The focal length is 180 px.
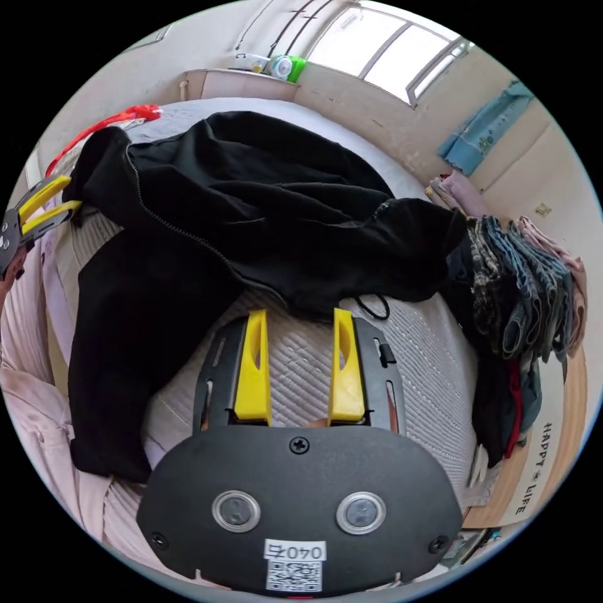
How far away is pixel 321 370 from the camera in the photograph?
0.577 feet

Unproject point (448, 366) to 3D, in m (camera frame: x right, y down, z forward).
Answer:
(0.303, 0.121, 0.274)

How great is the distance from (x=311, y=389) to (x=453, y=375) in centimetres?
33.6

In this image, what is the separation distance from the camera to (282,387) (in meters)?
0.157

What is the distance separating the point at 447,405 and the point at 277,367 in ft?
1.103

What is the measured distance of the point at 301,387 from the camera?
0.535 ft

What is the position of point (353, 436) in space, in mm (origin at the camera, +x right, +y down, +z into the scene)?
(16, 41, 45)

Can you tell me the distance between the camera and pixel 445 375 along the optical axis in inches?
10.24

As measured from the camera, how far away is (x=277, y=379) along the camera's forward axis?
15.8 centimetres

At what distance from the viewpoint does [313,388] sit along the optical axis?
16.6 centimetres

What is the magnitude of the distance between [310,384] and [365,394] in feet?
0.364

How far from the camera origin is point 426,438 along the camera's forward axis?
19.1cm

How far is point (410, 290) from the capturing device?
26.0 cm

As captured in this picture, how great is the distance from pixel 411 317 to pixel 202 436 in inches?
12.37

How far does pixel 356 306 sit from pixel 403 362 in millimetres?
111

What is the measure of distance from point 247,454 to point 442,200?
61.12 inches

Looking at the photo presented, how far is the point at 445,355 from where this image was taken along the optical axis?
0.920 feet

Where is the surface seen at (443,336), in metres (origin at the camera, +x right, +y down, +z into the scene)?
(0.303, 0.063, 0.300)
